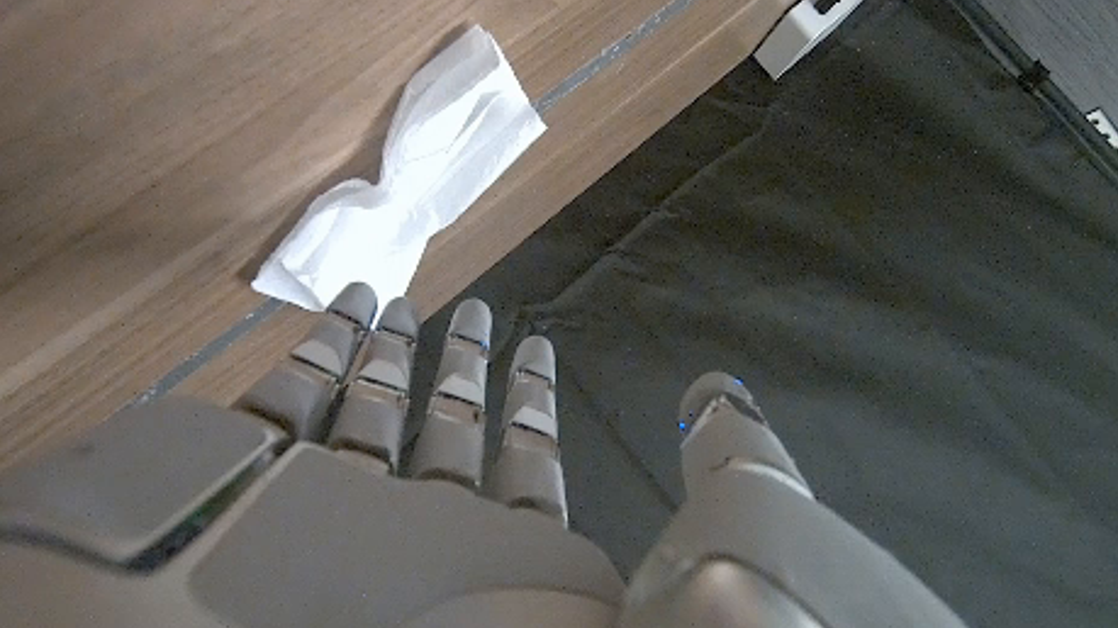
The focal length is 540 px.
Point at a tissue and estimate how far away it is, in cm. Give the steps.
Location: (415, 147)
Endpoints: (301, 306), (510, 68)
Span in the image = √((510 − 301)² + (306 − 68)²) = 317 px
True span ≈ 14.4 cm
Distance = focal length × true span ÷ span in the image = 540 × 14.4 ÷ 317 = 24.5 cm
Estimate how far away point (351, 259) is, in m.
0.250
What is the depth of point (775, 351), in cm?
61.3
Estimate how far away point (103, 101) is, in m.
0.131
